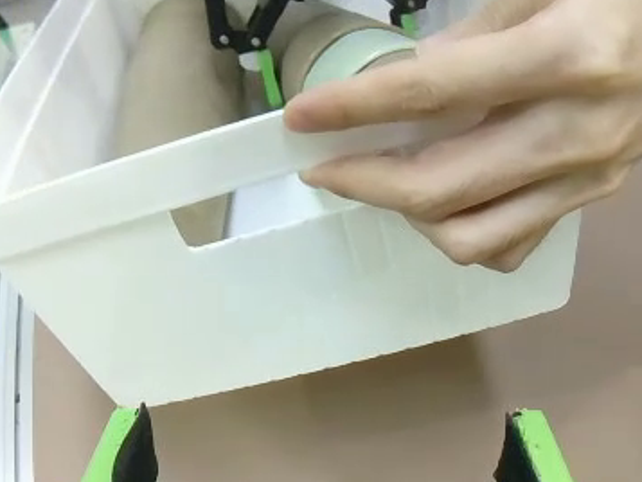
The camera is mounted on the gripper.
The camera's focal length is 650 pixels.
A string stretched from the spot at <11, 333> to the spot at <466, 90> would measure 61.5 centimeters.
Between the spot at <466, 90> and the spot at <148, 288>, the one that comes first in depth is the spot at <466, 90>.
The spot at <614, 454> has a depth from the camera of 43.0 centimeters.
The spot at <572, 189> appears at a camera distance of 18.9 centimeters.
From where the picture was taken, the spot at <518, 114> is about 17.8 centimeters away.
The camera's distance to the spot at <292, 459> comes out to 43.8 centimeters.
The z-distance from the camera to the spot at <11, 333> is 64.0 centimeters.
